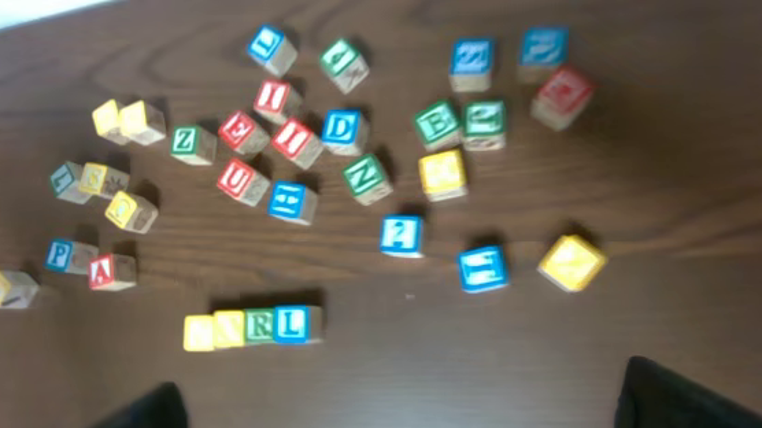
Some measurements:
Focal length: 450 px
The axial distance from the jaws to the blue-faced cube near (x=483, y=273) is 22.5 centimeters.
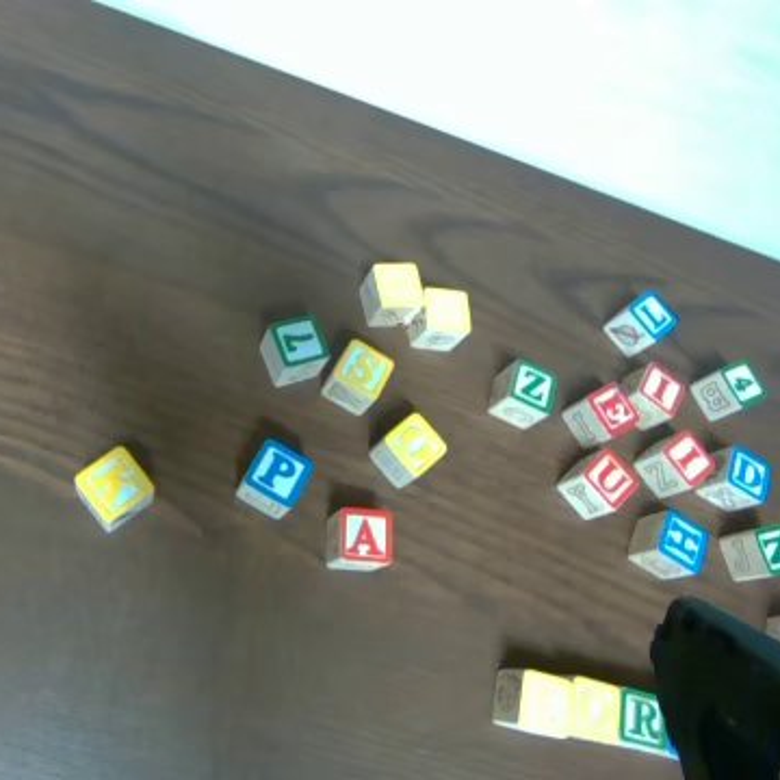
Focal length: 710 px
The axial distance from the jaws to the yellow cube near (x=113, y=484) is 23.2 centimeters.
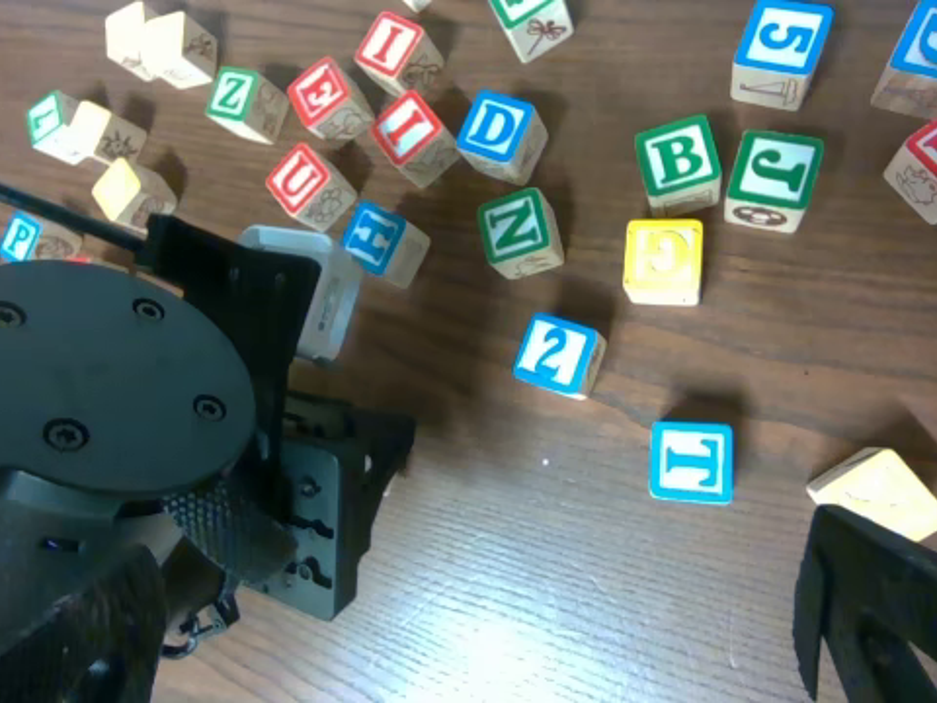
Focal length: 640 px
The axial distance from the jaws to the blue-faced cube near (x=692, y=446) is 13.7 centimeters.
